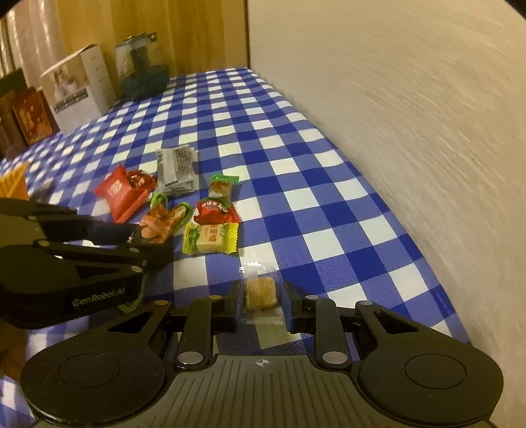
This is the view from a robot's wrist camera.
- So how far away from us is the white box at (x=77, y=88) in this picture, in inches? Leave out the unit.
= 14.7
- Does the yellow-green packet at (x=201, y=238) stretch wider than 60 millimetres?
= No.
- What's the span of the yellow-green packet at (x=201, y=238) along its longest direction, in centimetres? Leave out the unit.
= 4.5
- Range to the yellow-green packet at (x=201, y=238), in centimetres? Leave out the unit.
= 19.3
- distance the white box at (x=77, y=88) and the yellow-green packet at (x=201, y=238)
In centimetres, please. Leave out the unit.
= 52.3
